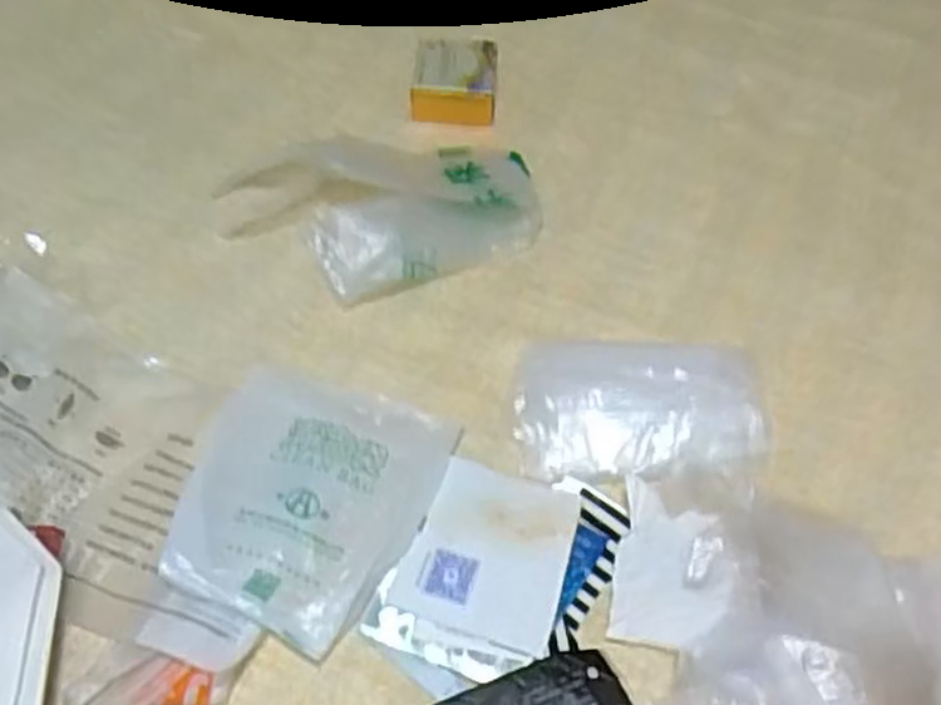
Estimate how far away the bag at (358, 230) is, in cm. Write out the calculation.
Opposite edges: (227, 236), (515, 153)
Real span ≈ 28.0 cm
Span in pixels = √((515 − 227)² + (236 − 153)²) = 300 px
Focal length ≈ 940 px
Depth = focal length × real span ÷ span in pixels = 940 × 28.0 ÷ 300 = 87.7 cm
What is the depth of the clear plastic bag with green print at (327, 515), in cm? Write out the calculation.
Opposite edges: (410, 407), (290, 647)
Real span ≈ 20.5 cm
Span in pixels = √((410 − 290)² + (647 − 407)²) = 268 px
Depth = focal length × real span ÷ span in pixels = 940 × 20.5 ÷ 268 = 71.9 cm
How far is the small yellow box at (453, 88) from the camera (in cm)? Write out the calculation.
Opposite edges: (411, 84), (496, 83)
Real span ≈ 8.6 cm
Span in pixels = √((496 − 411)² + (84 − 83)²) = 85 px
Depth = focal length × real span ÷ span in pixels = 940 × 8.6 ÷ 85 = 95.1 cm
